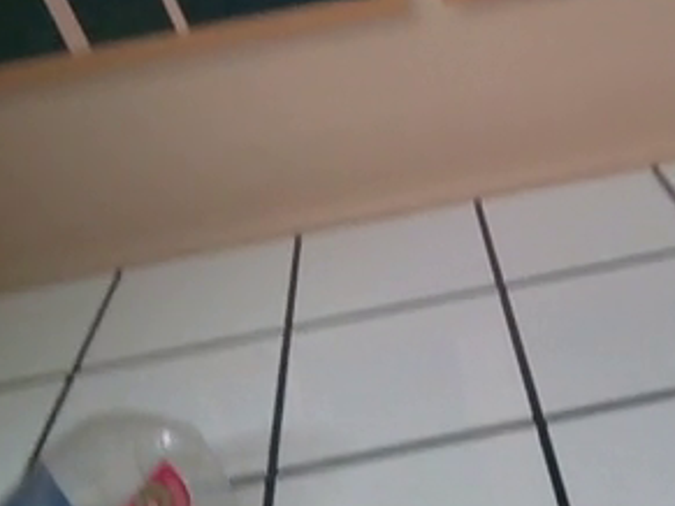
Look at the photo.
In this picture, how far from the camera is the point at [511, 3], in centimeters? Looks like 49.6cm.
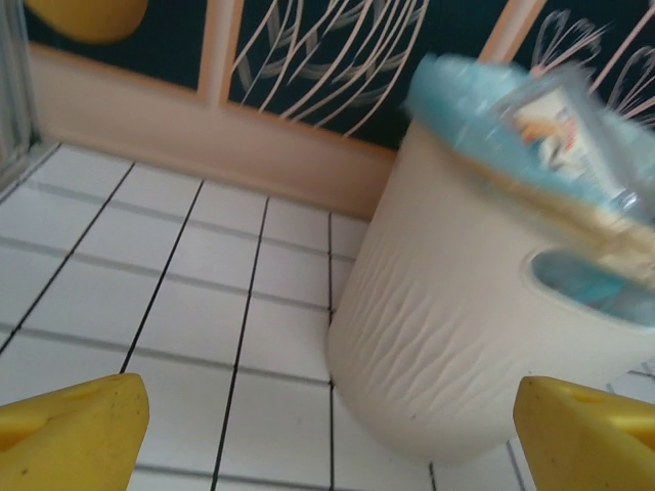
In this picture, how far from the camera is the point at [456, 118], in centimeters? Looks like 22.7cm.
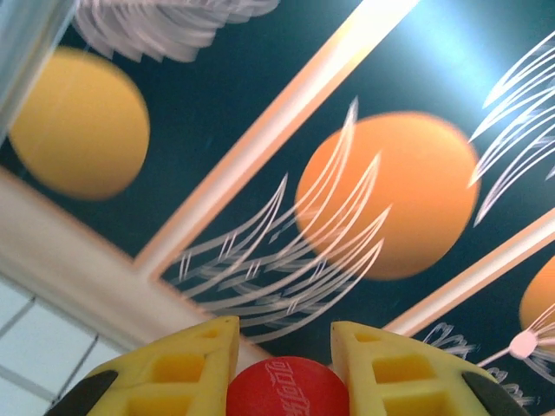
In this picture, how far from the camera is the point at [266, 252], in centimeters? Looks like 47.7cm.
